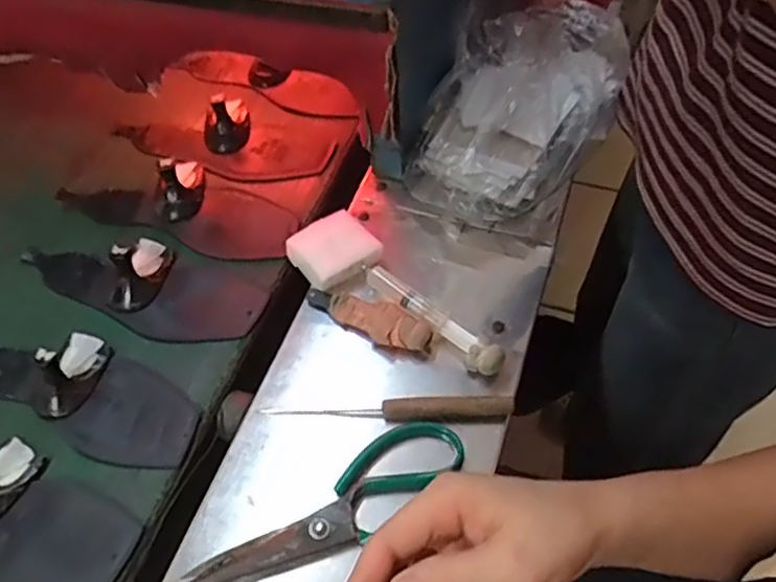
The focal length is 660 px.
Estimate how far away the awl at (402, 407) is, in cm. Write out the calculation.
Opposite edges: (259, 412), (514, 406)
Real size ≈ 19.7 cm
Size in pixels = √((514 - 259)² + (412 - 406)²) = 255 px
Depth = focal length × real size / size in pixels = 660 × 19.7 / 255 = 51.0 cm
